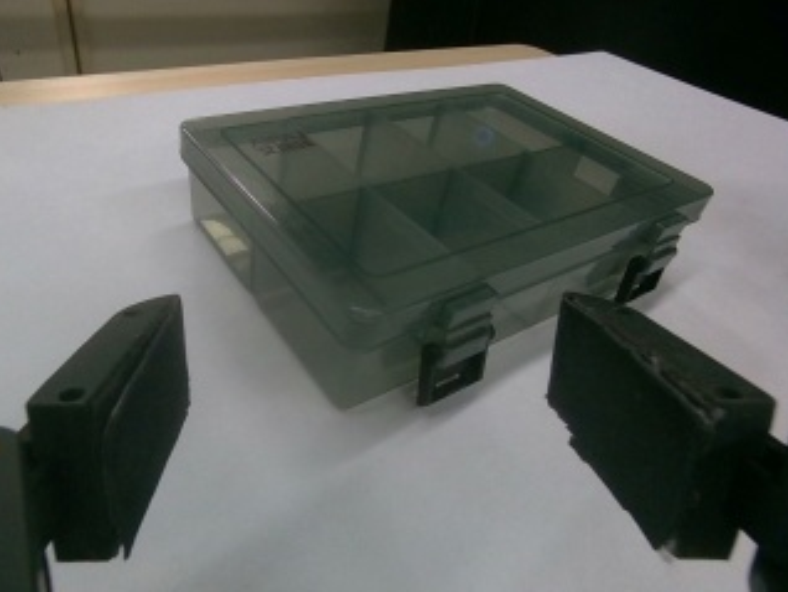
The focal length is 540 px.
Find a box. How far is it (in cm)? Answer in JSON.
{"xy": [462, 251], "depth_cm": 17.7}
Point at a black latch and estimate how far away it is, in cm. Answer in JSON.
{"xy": [462, 338], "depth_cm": 17.0}
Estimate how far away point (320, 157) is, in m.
0.223
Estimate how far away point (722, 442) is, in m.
0.065
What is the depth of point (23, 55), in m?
1.248
